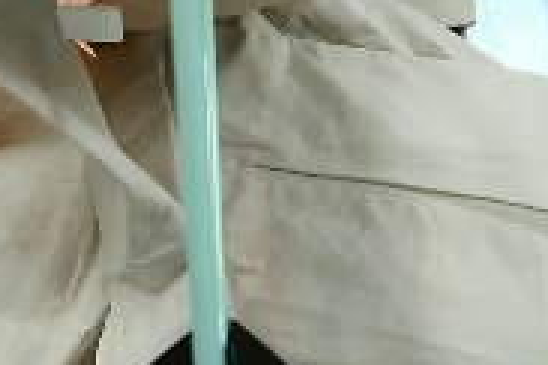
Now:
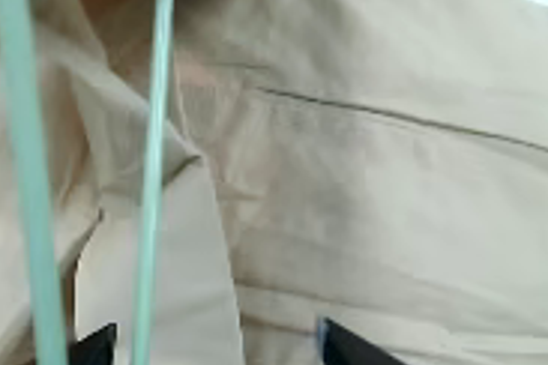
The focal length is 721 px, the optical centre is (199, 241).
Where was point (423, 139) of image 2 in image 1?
[416, 205]
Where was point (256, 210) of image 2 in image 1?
[255, 283]
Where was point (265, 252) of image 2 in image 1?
[267, 324]
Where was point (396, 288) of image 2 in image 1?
[397, 353]
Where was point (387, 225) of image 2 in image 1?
[385, 291]
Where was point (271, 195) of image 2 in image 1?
[270, 268]
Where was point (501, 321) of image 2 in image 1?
out of view
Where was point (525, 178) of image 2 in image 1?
[518, 238]
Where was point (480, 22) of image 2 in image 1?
[465, 90]
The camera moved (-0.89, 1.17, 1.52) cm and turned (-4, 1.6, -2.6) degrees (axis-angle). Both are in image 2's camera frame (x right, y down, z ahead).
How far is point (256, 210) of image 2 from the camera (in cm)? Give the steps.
In image 1: (255, 283)
Lens distortion: small
With the camera's turn undone = (255, 283) rotated by (4, -1.6, 2.6) degrees = (234, 235)
Parallax in y = 235 - 210 = 25 px
Pixels from centre = 235 - 241 = -6 px
Depth = (focal length * move down - pixels from centre * move ahead) / parallax = (721 * 1.17 - (-6) * 1.52) / 25 = (843.57 - (-9.12)) / 25 = 852.69 / 25 = 34.1 cm
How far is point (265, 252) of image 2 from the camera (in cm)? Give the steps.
In image 1: (267, 324)
Lens distortion: small
With the camera's turn undone = (267, 324) rotated by (4, -1.6, 2.6) degrees = (244, 276)
Parallax in y = 276 - 252 = 24 px
Pixels from centre = 276 - 241 = 35 px
Depth = (focal length * move down - pixels from centre * move ahead) / parallax = (721 * 1.17 - 35 * 1.52) / 24 = (843.57 - 53.2) / 24 = 790.37 / 24 = 32.9 cm
